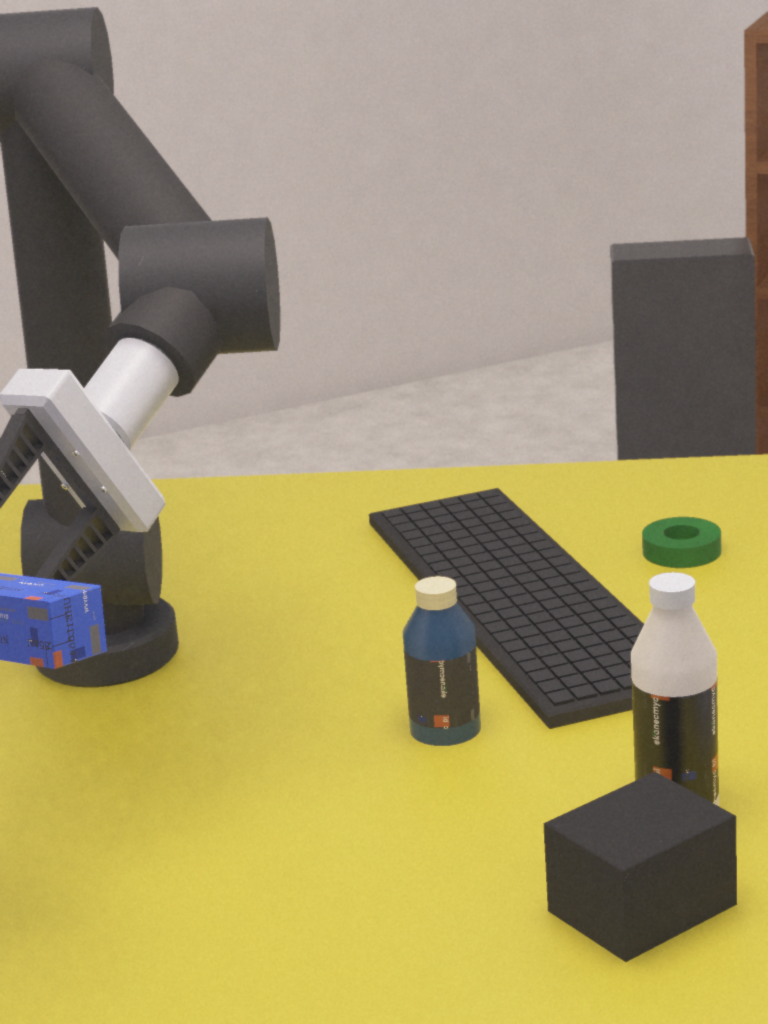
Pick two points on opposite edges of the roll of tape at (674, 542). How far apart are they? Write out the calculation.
True size ≈ 6.8 cm
Endpoints: (642, 542), (721, 542)
Size in the image = 721 - 642 = 79 px
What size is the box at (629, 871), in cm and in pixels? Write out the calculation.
True size ≈ 13.3 cm
Endpoints: (548, 909), (735, 822)
Size in the image = √((735 - 548)² + (909 - 822)²) = 206 px
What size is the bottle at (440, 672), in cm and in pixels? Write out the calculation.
True size ≈ 12.7 cm
Endpoints: (434, 577), (446, 745)
Size in the image = √((446 - 434)² + (745 - 577)²) = 168 px
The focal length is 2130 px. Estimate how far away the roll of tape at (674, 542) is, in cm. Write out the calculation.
Distance = focal length · true size / size in the image = 2130 · 6.8 / 79 = 183.3 cm
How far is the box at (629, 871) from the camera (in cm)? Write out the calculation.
Distance = focal length · true size / size in the image = 2130 · 13.3 / 206 = 137.5 cm
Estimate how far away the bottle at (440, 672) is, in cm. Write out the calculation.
Distance = focal length · true size / size in the image = 2130 · 12.7 / 168 = 161.0 cm
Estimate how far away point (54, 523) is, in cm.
169.6
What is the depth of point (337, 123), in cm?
452.5
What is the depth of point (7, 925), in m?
1.409
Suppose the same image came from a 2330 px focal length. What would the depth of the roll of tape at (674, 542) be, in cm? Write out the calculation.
Distance = focal length · true size / size in the image = 2330 · 6.8 / 79 = 200.6 cm
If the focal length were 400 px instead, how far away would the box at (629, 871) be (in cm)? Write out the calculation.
Distance = focal length · true size / size in the image = 400 · 13.3 / 206 = 25.8 cm
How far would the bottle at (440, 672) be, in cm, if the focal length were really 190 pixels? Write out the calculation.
Distance = focal length · true size / size in the image = 190 · 12.7 / 168 = 14.4 cm
